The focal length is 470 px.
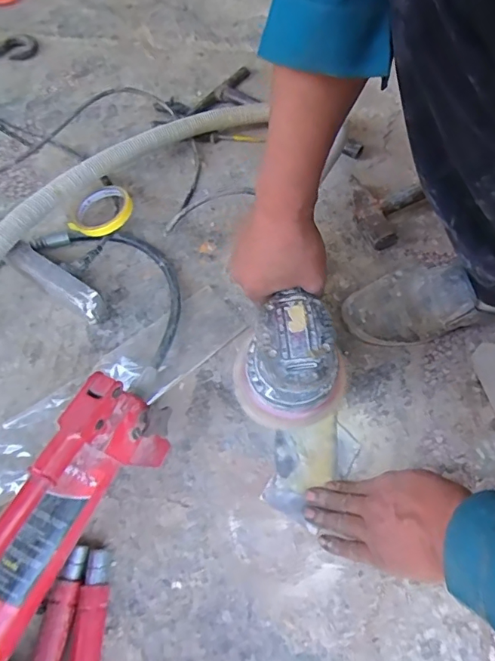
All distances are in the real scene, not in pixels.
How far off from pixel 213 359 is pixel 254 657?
32.7cm

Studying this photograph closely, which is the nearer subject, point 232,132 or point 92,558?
point 92,558

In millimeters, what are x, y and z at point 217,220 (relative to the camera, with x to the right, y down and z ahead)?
(-46, -177, 740)

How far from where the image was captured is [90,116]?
878mm

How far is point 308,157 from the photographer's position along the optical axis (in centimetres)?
40.6

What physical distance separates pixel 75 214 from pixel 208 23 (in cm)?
51.6

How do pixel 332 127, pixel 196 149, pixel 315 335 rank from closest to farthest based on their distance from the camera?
pixel 332 127
pixel 315 335
pixel 196 149

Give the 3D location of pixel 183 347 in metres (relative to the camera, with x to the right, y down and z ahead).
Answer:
(-0.084, 0.020, 0.646)

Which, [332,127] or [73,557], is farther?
[73,557]

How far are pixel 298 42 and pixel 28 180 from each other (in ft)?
2.089

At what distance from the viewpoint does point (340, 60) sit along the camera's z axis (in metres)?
0.334

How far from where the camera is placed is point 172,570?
541mm

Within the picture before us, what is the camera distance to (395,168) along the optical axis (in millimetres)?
764

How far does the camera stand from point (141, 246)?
2.323 ft

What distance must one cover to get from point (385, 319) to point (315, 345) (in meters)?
0.194

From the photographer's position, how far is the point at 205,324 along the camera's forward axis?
25.91 inches

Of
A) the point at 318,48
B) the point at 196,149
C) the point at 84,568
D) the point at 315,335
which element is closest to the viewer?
the point at 318,48

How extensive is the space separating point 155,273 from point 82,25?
654 mm

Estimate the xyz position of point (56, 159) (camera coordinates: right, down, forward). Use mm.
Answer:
(-330, -299, 820)

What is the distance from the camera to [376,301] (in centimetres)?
61.1

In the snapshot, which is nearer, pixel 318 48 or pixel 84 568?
pixel 318 48

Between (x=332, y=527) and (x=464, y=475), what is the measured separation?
175 millimetres

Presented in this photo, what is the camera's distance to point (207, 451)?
1.935ft
